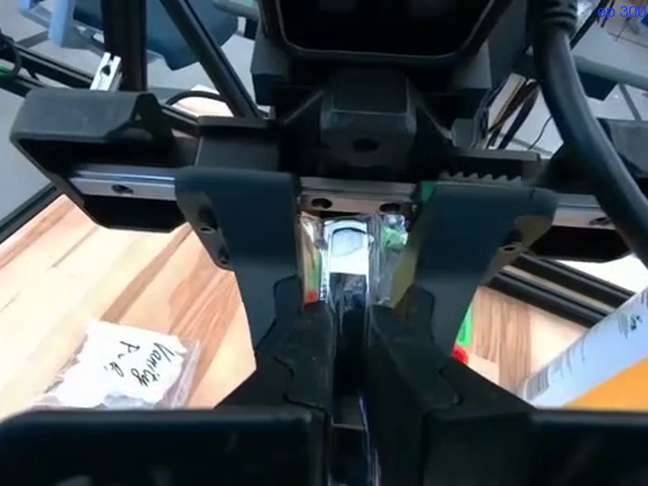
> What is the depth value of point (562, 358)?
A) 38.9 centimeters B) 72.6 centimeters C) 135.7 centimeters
A
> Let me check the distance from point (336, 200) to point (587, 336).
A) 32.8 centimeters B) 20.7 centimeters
A
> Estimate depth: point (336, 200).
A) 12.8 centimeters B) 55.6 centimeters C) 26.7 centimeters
A
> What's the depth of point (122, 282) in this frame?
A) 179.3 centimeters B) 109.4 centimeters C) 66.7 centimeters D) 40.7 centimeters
D
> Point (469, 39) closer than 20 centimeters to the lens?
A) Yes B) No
A
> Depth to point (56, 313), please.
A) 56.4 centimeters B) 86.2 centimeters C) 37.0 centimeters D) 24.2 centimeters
C
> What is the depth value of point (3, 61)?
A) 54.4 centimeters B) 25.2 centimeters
A
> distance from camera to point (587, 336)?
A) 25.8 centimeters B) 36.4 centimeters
B
